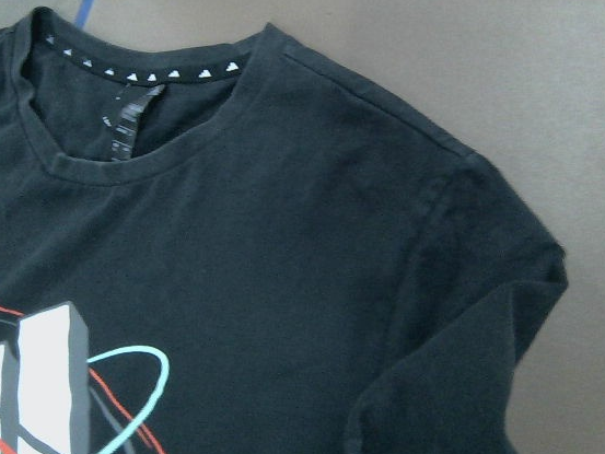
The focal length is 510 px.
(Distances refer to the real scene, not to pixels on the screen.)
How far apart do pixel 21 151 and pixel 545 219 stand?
330mm

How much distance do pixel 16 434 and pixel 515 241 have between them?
0.987 feet

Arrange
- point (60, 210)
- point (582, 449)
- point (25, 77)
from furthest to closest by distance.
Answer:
point (25, 77) → point (60, 210) → point (582, 449)

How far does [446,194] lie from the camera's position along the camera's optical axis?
0.264m

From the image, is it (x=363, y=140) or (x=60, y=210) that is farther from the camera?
(x=60, y=210)

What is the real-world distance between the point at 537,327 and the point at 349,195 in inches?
4.53

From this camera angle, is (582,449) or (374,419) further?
(582,449)

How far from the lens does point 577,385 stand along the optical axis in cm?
23.5

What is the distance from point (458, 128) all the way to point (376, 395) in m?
0.152

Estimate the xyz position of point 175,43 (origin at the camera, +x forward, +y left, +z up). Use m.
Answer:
(0.339, 0.086, 0.124)

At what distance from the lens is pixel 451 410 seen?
20.2cm

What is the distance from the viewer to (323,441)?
24.8 centimetres

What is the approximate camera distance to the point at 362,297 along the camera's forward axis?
0.260 m

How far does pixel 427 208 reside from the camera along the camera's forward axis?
0.265m

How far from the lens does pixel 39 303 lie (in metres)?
0.316

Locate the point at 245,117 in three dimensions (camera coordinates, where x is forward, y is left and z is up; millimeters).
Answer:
(307, 35, 67)

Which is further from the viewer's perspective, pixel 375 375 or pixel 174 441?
pixel 174 441

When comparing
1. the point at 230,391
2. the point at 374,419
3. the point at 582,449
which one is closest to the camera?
the point at 374,419

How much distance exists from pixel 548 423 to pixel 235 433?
0.150 metres

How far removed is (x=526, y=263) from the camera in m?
0.249

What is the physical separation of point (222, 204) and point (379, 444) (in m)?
0.159

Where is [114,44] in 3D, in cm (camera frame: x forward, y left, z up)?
(35.3, 13.2, 12.8)

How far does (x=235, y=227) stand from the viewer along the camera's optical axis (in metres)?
0.294
